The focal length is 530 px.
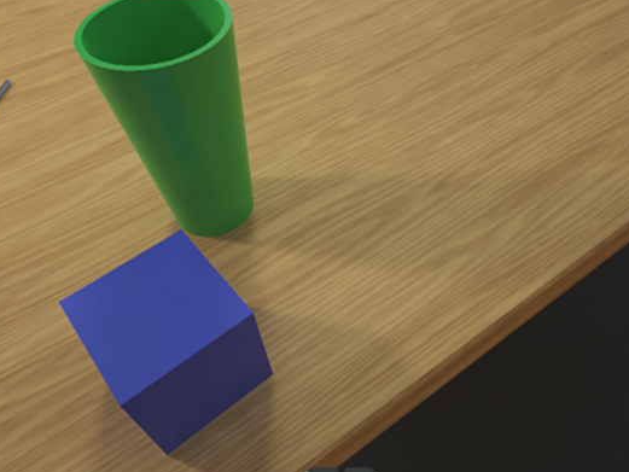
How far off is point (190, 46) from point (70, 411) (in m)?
0.180

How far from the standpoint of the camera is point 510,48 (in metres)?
0.395

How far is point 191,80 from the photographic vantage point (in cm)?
21.6

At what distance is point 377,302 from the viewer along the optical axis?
265 mm

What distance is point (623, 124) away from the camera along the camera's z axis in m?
0.334

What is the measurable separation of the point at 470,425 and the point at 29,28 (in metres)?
0.924

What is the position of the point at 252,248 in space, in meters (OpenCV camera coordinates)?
(-0.034, 0.007, 0.294)

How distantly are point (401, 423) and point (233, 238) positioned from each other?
2.683ft

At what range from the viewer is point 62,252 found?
0.302 meters

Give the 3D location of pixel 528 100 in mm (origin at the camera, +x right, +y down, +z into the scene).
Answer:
(145, -92, 355)

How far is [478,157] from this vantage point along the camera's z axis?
325 millimetres

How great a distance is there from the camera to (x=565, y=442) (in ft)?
3.140

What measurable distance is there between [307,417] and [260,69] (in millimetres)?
268

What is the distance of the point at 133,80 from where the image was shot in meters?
0.210

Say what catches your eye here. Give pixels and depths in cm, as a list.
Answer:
- cup (176, 98): 22.0 cm
- block (169, 339): 19.8 cm

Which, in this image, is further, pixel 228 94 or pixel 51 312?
pixel 51 312

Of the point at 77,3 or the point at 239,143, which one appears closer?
the point at 239,143

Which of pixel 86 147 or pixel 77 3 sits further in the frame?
pixel 77 3
